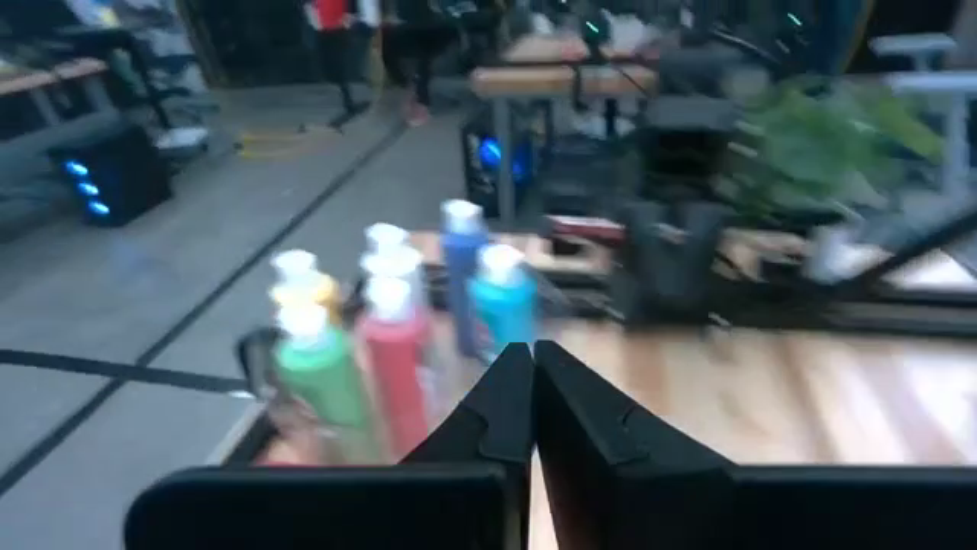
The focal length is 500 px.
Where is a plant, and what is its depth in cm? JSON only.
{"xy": [812, 159], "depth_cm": 50.4}
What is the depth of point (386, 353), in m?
0.378
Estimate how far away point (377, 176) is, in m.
3.440
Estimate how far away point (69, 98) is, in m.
3.412
